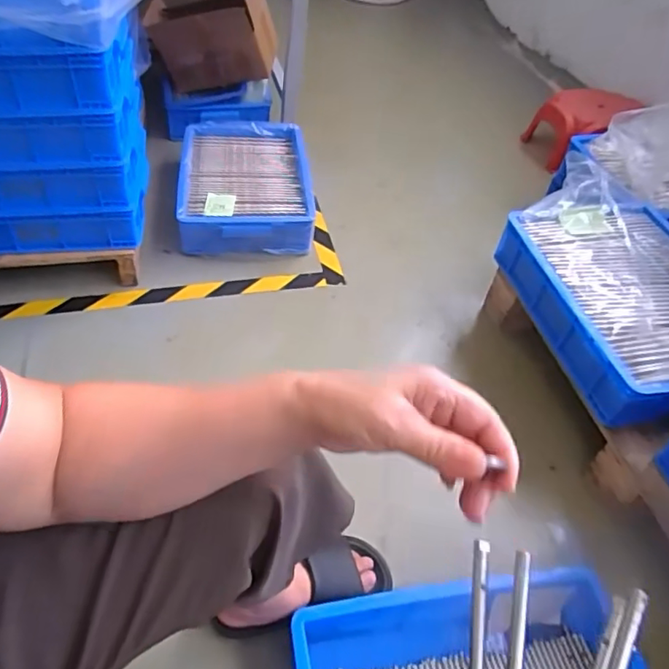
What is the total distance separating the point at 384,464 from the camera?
3.245 feet

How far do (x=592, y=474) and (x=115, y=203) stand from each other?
98.0 centimetres

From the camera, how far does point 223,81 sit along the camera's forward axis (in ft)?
5.182

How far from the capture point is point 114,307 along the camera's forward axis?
115.5 centimetres

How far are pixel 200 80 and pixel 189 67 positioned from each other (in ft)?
0.170

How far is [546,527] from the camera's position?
3.445 ft

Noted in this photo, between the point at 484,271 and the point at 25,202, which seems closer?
the point at 25,202

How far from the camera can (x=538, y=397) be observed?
1.182 meters

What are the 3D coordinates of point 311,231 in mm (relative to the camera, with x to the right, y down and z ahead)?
(-57, -243, 1283)

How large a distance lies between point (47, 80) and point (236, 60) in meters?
0.793

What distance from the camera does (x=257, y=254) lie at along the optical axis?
1297 millimetres

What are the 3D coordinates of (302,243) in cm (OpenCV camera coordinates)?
(-8.0, -21.8, 129.6)

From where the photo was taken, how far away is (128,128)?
1.013 meters

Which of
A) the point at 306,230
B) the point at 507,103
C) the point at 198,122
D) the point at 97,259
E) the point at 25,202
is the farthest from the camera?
the point at 507,103

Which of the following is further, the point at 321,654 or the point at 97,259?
the point at 97,259

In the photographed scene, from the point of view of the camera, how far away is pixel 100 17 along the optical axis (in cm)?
76.3

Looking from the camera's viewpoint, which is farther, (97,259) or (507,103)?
(507,103)

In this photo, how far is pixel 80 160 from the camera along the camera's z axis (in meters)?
0.938

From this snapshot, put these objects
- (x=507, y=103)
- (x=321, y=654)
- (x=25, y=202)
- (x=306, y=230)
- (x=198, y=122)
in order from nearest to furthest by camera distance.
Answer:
1. (x=321, y=654)
2. (x=25, y=202)
3. (x=306, y=230)
4. (x=198, y=122)
5. (x=507, y=103)

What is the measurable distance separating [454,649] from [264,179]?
1.043 m

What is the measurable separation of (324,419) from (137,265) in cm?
93.2

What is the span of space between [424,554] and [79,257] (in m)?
0.847

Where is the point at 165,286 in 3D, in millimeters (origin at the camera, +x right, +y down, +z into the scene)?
(-382, -110, 1207)
